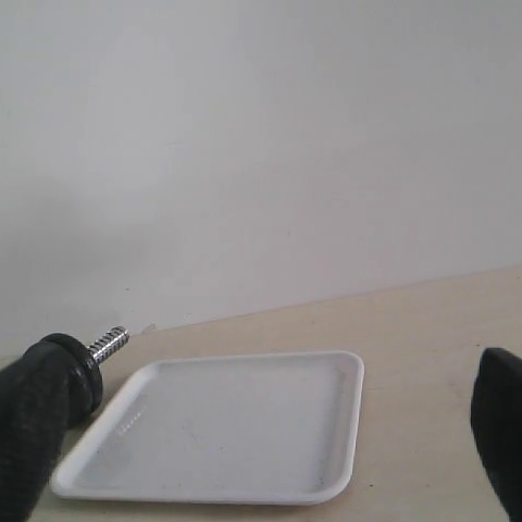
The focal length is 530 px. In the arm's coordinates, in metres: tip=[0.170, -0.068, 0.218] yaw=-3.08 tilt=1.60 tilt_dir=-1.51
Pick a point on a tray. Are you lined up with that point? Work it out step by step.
Tray: at (225, 430)
Spot straight below the gripper: below the picture
Offset right in the picture ≈ -0.098 m
Offset up in the picture ≈ 0.310 m
Picture right, in the arm's axes = (cos(yaw), sin(yaw)) = (cos(-3.08), sin(-3.08)) = (-0.998, -0.062)
Picture up, in the arm's axes = (-sin(yaw), cos(yaw)) = (0.062, -0.998)
Move = offset right * picture right + offset up * picture up = -0.098 * (-0.998, -0.062) + 0.310 * (0.062, -0.998) = (0.117, -0.303) m
New position = tip + move = (0.170, -0.068) + (0.117, -0.303) = (0.287, -0.371) m
Distance to move = sqrt(0.117^2 + (-0.303)^2) = 0.325 m
Lined up (within 0.02 m)? 0.325 >= 0.02, so no
